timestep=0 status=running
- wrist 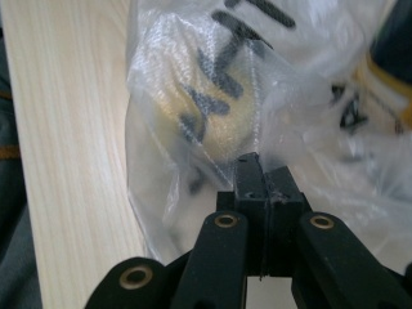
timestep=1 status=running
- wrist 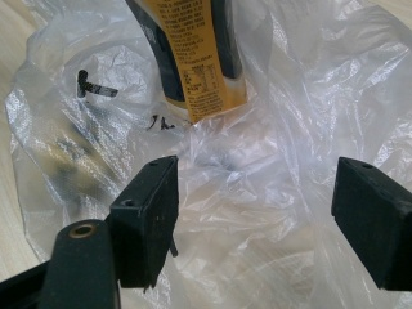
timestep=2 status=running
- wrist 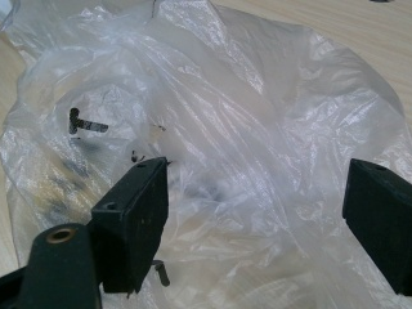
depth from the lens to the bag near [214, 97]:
20.4 cm
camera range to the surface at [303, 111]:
19.8 cm
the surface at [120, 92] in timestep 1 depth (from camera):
18.7 cm
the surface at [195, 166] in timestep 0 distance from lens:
12.7 cm
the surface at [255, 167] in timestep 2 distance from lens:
18.4 cm
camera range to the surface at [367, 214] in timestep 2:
8.1 cm
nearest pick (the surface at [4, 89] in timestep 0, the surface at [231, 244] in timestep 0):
the surface at [231, 244] in timestep 0
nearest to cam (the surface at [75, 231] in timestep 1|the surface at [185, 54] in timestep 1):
the surface at [75, 231] in timestep 1
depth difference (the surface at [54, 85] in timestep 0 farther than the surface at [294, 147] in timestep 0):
6.0 cm
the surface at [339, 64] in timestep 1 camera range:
17.8 cm
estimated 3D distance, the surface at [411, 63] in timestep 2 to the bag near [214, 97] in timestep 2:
20.8 cm
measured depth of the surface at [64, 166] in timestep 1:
17.6 cm
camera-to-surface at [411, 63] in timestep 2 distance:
25.8 cm
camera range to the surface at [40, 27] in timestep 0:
20.4 cm
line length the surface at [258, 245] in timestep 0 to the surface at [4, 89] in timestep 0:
32.7 cm
